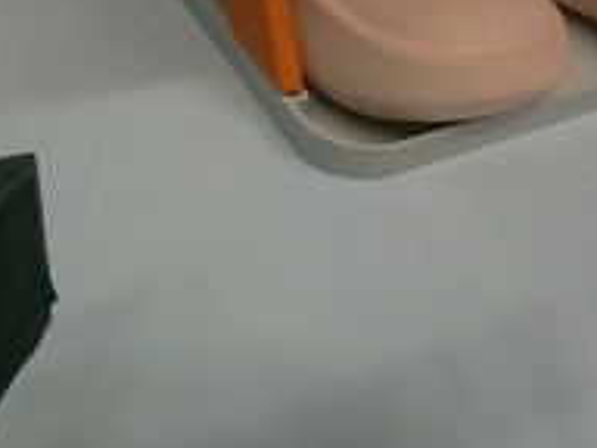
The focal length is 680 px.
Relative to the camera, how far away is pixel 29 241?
0.089m

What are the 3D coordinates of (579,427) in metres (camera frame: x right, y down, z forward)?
(0.060, 0.043, 0.148)

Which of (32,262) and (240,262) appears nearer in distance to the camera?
(32,262)

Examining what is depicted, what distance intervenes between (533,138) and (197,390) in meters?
0.133

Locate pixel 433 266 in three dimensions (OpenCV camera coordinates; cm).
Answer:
(3.4, 1.0, 17.4)

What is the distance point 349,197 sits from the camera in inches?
7.37

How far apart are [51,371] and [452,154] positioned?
0.411ft

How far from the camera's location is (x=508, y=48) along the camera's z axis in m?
0.185

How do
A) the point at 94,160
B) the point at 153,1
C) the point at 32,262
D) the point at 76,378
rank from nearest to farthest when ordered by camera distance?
the point at 32,262
the point at 76,378
the point at 94,160
the point at 153,1

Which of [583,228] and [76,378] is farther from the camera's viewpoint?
[583,228]

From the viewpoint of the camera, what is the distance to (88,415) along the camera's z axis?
140 mm

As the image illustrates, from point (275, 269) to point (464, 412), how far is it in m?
0.054

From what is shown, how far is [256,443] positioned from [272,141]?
0.091 m

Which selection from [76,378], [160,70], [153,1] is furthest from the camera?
[153,1]

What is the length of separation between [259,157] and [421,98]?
0.160ft

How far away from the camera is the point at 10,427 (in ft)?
0.447

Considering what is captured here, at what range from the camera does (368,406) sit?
0.147m

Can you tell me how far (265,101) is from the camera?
8.07 inches

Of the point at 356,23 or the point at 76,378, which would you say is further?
the point at 356,23

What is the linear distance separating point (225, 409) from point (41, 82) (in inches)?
4.83

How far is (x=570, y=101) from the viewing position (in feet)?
0.707

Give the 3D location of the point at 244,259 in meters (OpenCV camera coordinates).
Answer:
(-0.014, 0.009, 0.170)

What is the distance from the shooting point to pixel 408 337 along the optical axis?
0.159m
